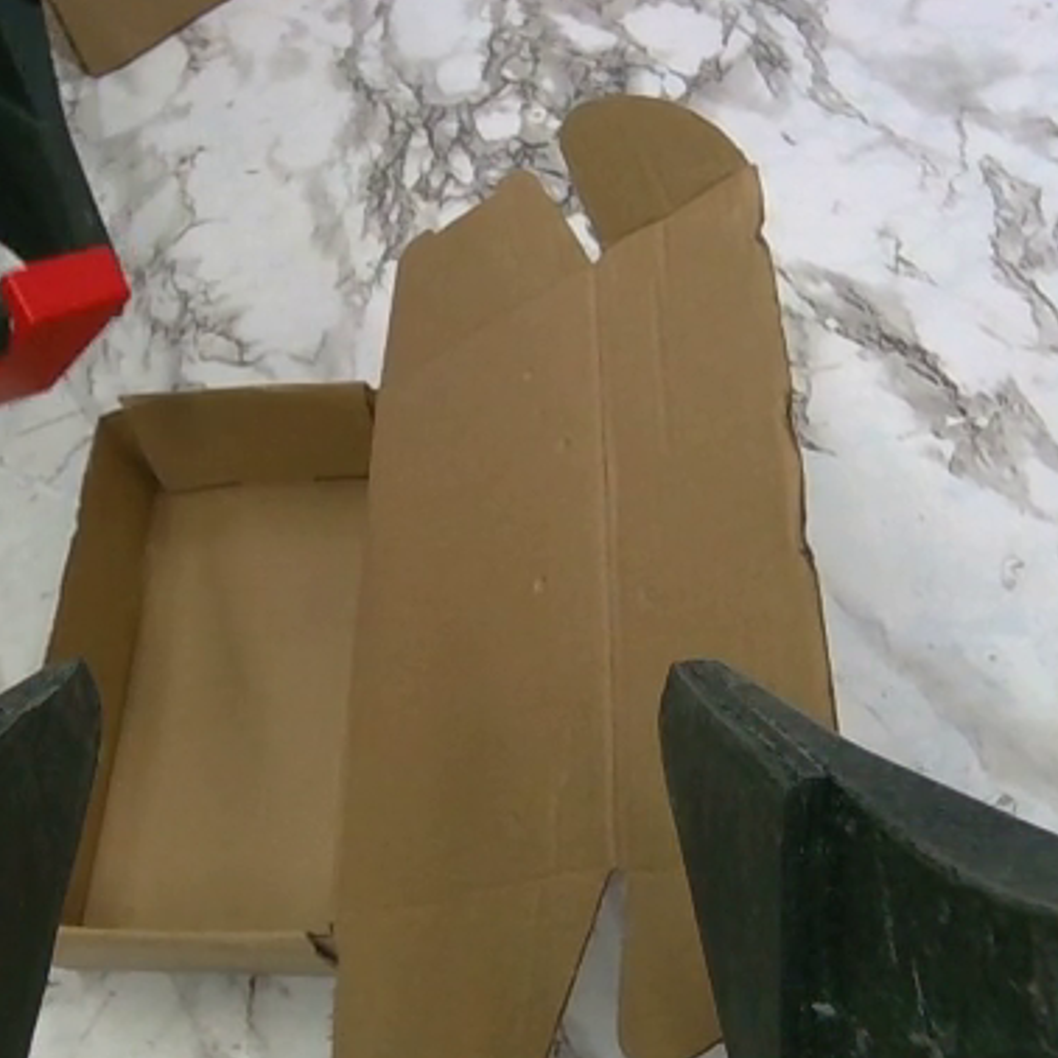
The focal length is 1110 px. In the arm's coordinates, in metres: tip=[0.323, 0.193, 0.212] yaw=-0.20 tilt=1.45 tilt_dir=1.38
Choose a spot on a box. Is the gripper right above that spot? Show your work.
Box: pixel (382, 636)
Spot straight below the gripper: (468, 901)
Gap right in the picture ≈ -0.025 m
Gap up in the picture ≈ 0.082 m
Picture right, in the arm's axes = (cos(yaw), sin(yaw)) = (cos(-0.20), sin(-0.20)) = (0.980, -0.199)
Picture up, in the arm's axes = (-sin(yaw), cos(yaw)) = (0.199, 0.980)
Move = gap right · picture right + gap up · picture up = -0.025 · (0.980, -0.199) + 0.082 · (0.199, 0.980) = (-0.008, 0.085) m
New position = tip + move = (0.323, 0.193) + (-0.008, 0.085) = (0.315, 0.278) m
Length of the move = √((-0.008)² + 0.085²) = 0.085 m
Lined up (within 0.02 m)? 0.085 ≥ 0.02, so no
